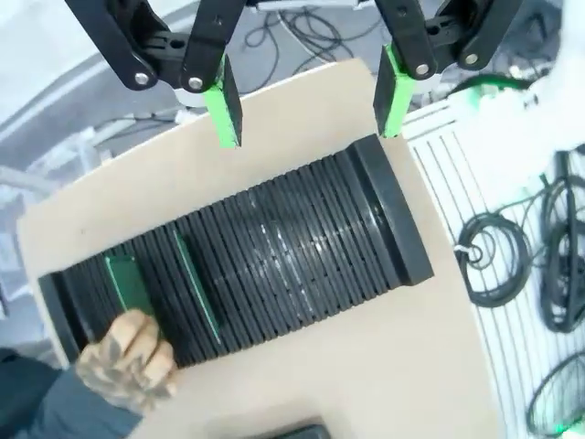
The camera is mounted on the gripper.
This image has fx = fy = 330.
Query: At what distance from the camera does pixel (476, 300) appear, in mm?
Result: The scene depth at pixel (476, 300) is 528 millimeters.
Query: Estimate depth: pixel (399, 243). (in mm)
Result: In camera coordinates, pixel (399, 243) has a depth of 356 millimeters.
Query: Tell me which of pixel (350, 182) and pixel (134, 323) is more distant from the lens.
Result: Out of pixel (350, 182) and pixel (134, 323), the one further from the camera is pixel (350, 182).
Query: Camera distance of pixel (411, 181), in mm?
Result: Pixel (411, 181) lies at roughly 408 millimeters from the camera.
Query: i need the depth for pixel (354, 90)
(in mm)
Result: Relative to the camera, pixel (354, 90) sits at a depth of 417 millimeters.
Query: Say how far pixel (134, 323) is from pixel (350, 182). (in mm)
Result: Pixel (134, 323) and pixel (350, 182) sit about 279 millimeters from each other.
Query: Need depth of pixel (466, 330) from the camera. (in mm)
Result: Judging by eye, pixel (466, 330) is 393 millimeters from the camera.
